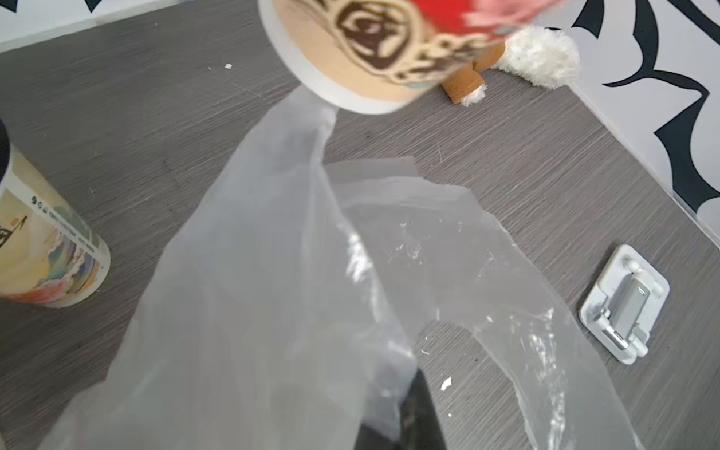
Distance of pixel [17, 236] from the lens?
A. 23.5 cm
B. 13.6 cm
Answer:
A
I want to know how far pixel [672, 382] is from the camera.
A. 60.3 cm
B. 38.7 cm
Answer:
B
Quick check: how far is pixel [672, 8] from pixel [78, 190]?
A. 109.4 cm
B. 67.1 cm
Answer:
B
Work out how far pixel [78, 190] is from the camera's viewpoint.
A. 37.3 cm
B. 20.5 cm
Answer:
A
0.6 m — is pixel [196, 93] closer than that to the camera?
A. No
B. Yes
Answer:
B
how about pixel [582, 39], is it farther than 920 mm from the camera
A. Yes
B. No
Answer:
B
